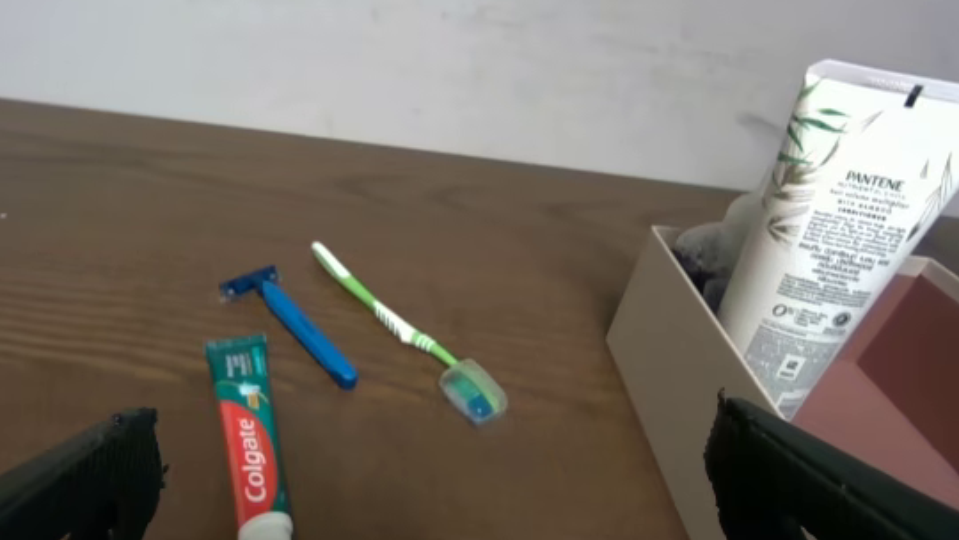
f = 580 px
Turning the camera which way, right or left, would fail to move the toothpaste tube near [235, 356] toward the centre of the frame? right
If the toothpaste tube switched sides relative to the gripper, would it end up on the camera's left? no
